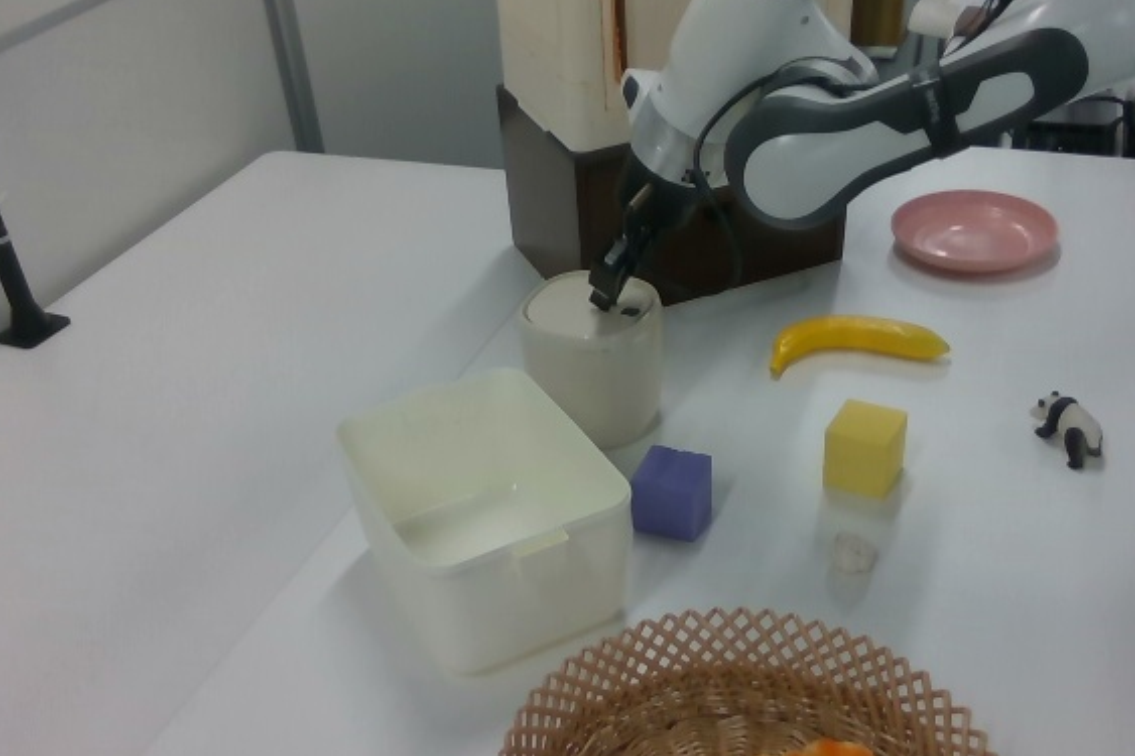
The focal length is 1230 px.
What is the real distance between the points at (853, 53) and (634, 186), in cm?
21.2
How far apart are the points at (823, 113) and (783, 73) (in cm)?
9.2
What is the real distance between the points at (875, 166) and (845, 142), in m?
0.029
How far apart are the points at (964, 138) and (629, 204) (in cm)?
31.0
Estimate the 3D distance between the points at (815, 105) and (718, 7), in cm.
11.4
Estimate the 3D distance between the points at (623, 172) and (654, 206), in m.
0.043
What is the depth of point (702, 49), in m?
0.952
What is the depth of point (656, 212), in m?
1.069
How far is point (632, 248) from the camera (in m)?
1.099
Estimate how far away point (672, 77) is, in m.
0.989
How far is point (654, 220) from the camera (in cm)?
107.6
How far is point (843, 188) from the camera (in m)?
0.903
